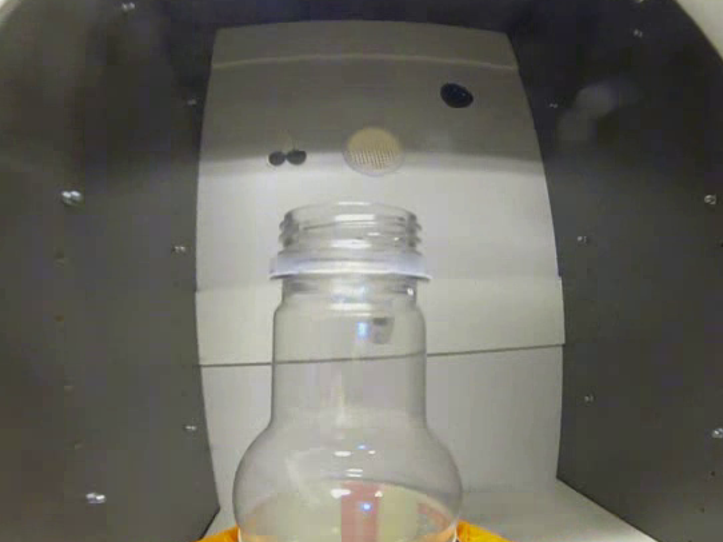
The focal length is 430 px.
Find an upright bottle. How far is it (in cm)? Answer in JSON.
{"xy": [347, 479], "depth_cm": 9.2}
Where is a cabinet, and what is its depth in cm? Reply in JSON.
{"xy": [43, 293], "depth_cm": 14.7}
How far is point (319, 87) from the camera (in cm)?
35.1
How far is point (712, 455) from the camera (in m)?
0.172
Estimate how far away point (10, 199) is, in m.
0.116
